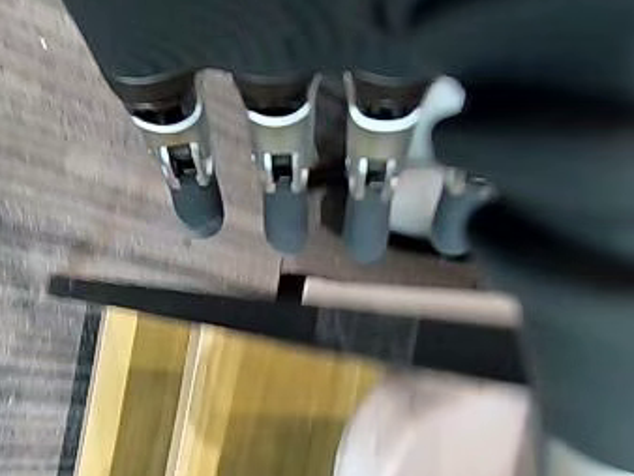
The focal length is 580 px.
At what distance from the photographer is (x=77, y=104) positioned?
2.005ft

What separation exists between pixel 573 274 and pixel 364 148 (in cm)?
8.7

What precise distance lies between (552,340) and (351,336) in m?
0.161

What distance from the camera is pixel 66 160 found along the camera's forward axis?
1.980 ft

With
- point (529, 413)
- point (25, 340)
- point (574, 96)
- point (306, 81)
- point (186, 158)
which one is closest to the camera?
point (574, 96)

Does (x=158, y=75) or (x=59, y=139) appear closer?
(x=158, y=75)

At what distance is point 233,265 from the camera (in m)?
0.706

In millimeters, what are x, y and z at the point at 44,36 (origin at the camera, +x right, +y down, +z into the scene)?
(-243, -176, 598)

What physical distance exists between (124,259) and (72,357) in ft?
0.362

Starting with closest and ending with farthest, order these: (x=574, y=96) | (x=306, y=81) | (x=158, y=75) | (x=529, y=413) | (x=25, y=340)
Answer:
(x=574, y=96) < (x=158, y=75) < (x=306, y=81) < (x=529, y=413) < (x=25, y=340)

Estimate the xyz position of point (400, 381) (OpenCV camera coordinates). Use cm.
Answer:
(3.3, 5.6, 22.4)

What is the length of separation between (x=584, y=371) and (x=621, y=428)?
10mm

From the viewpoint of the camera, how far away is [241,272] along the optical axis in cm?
71.3

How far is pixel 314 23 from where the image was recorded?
0.071m

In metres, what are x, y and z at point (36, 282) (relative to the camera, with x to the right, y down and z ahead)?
(-0.261, 0.045, 0.582)

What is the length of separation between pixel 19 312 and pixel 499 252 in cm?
59.1

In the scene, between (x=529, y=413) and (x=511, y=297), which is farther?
(x=529, y=413)

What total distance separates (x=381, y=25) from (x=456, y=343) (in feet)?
0.457

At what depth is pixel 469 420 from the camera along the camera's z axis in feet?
0.816

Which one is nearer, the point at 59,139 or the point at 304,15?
the point at 304,15

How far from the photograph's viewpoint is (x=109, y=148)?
62.5 centimetres

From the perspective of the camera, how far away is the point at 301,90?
0.446 feet

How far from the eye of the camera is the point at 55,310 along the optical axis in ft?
1.937
